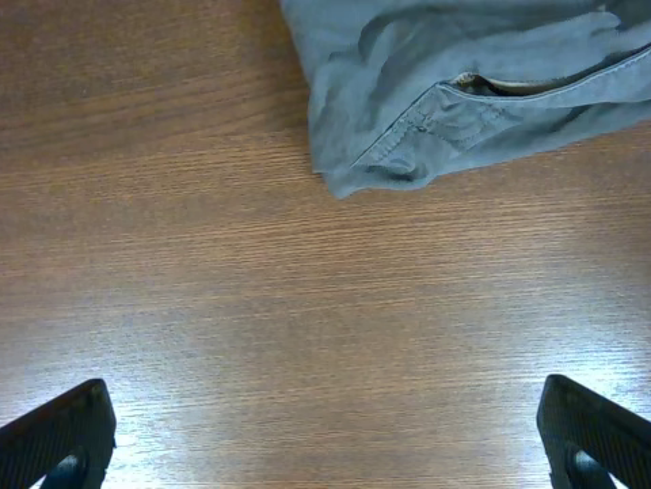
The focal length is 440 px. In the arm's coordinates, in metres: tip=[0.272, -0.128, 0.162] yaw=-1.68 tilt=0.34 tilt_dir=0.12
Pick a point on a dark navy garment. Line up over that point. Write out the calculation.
Dark navy garment: at (461, 83)
Spot straight below the gripper: (351, 267)
Offset right in the image: about 0.050 m
Offset up in the image: about 0.095 m
Image right, in the arm's axes = (cos(yaw), sin(yaw)) = (cos(-1.68), sin(-1.68)) = (-0.109, -0.994)
Image up, in the arm's axes = (-sin(yaw), cos(yaw)) = (0.994, -0.109)
Move = offset right * image right + offset up * image up = 0.050 * (-0.109, -0.994) + 0.095 * (0.994, -0.109) = (0.089, -0.060) m
New position = tip + move = (0.272, -0.128) + (0.089, -0.060) = (0.361, -0.188) m
Length of the move = sqrt(0.089^2 + (-0.060)^2) = 0.107 m
Lined up before moving (within 0.02 m)? 0.107 >= 0.02, so no
